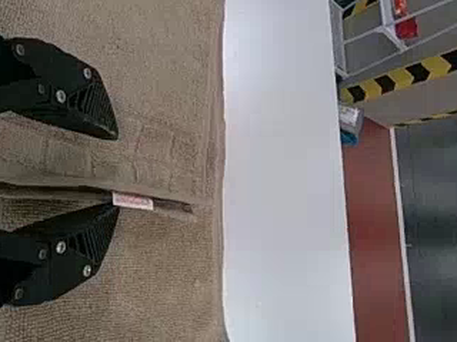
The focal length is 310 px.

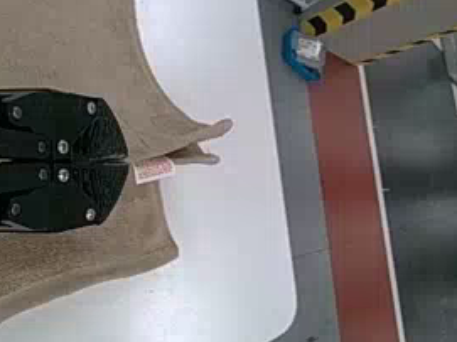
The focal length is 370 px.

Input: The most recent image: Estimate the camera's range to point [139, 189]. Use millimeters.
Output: ~341 millimetres
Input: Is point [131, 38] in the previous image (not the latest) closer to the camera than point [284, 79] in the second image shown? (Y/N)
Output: Y
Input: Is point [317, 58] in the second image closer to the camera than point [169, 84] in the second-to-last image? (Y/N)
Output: N
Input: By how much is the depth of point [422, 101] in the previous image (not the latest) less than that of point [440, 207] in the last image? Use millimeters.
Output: 1905 millimetres
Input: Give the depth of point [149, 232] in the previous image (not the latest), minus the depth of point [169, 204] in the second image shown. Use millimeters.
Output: -138 millimetres
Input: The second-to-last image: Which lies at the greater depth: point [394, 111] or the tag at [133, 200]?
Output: Point [394, 111]
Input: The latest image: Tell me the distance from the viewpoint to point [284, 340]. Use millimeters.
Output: ~1679 millimetres
